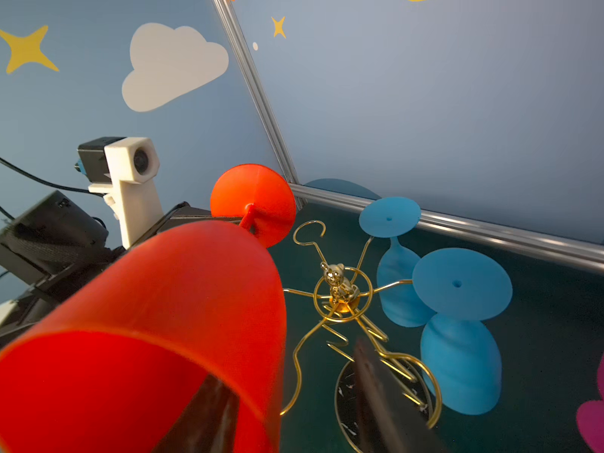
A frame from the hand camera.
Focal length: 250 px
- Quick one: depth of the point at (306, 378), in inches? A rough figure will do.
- About 21 in.
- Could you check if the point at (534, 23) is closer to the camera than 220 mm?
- No
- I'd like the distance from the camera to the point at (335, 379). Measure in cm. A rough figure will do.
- I'd say 52 cm.
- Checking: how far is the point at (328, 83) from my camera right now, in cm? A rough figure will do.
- Roughly 61 cm from the viewpoint.
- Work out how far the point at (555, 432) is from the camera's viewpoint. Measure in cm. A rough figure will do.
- Approximately 38 cm.
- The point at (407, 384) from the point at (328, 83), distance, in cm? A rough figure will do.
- Around 60 cm.
